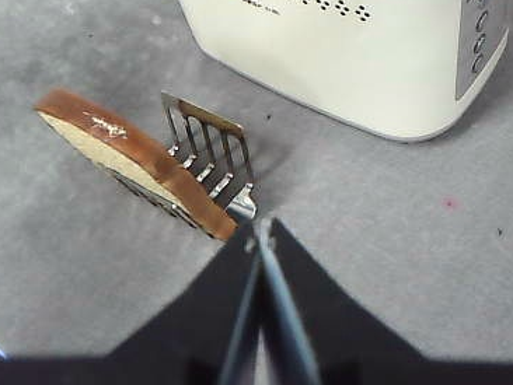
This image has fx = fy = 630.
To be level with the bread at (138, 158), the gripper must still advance 215 mm.
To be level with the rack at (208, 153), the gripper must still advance 361 mm.
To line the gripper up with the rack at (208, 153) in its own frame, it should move 44 mm to the left and 143 mm down.
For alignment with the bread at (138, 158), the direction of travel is left.
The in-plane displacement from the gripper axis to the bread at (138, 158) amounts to 70 mm to the left and 78 mm down.
